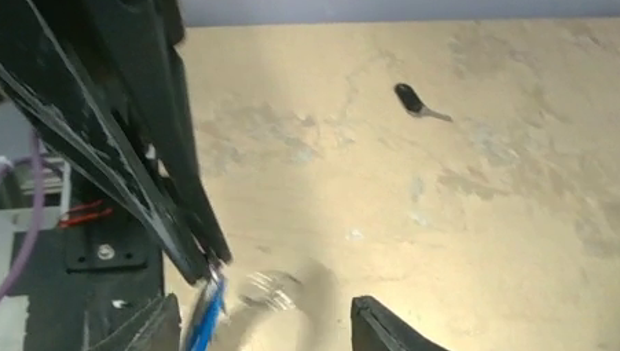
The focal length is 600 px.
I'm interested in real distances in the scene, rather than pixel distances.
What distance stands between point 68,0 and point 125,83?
2.4 cm

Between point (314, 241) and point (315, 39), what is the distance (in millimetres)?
317

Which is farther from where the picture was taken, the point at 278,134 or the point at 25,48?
the point at 278,134

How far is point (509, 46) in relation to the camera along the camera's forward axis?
816mm

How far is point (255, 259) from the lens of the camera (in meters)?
0.55

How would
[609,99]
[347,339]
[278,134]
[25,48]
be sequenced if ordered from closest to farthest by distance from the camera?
[25,48]
[347,339]
[278,134]
[609,99]

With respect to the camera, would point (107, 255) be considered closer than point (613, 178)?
Yes

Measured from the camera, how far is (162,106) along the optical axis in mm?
154

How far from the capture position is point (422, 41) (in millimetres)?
800

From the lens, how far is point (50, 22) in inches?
5.45

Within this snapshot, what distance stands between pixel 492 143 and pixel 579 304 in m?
0.20

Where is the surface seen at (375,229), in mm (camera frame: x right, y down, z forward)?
(63, 52, 585)

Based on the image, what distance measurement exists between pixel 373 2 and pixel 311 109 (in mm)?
230

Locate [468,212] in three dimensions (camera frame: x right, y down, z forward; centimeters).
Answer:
(15.9, 3.8, 61.4)

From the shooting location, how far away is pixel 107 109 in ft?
0.49

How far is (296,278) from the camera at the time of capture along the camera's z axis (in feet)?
1.76

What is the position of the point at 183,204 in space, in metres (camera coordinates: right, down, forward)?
(-0.035, 0.008, 0.163)

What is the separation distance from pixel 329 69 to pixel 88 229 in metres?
0.35

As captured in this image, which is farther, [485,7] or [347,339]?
[485,7]

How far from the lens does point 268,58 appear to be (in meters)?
0.74

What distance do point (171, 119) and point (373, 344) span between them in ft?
0.26

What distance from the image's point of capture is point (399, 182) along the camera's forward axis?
62.9 centimetres

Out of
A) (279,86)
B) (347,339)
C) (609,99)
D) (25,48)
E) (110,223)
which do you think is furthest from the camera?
(609,99)
